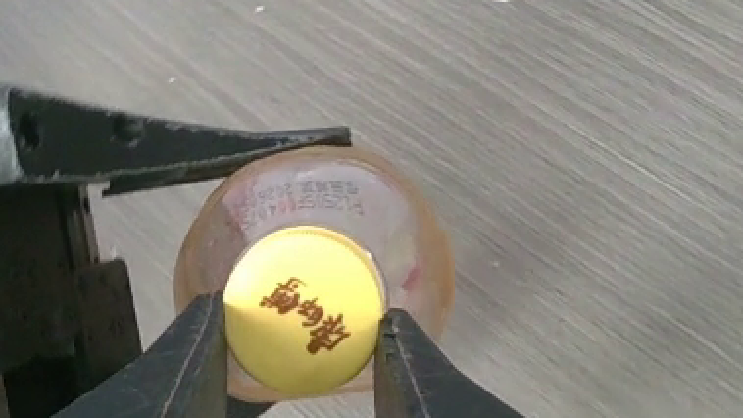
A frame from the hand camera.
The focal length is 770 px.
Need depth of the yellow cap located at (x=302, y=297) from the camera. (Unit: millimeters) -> 136 mm
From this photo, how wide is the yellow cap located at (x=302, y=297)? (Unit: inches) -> 1.1 in
